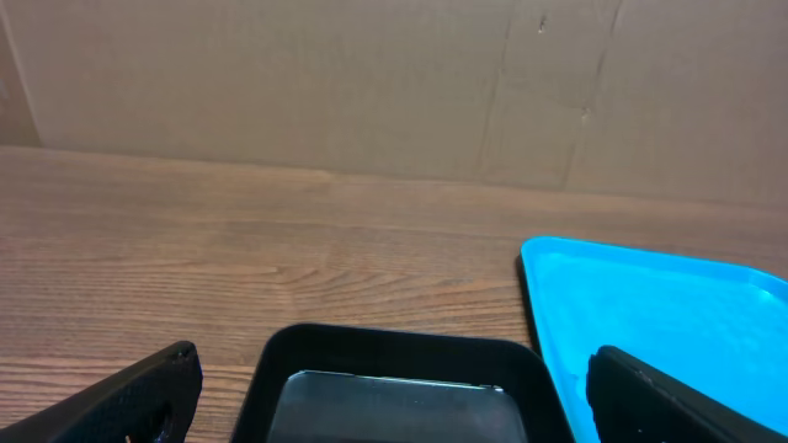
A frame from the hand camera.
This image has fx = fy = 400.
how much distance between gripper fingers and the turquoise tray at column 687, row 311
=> About 16.6 inches
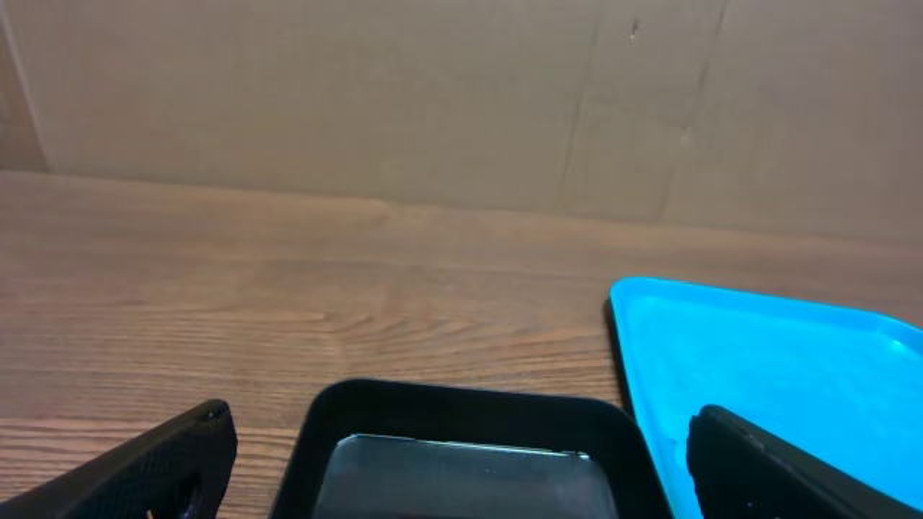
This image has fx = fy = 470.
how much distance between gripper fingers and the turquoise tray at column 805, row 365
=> About 16.6 inches
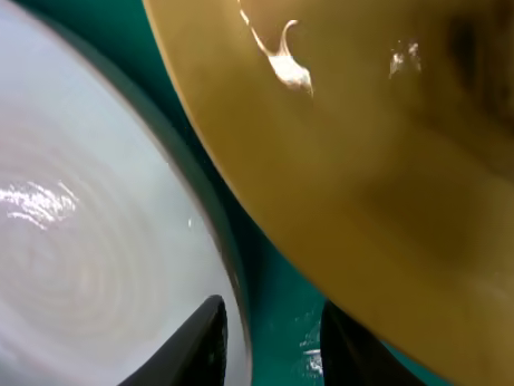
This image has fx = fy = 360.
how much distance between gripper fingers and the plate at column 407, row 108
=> About 2.4 inches
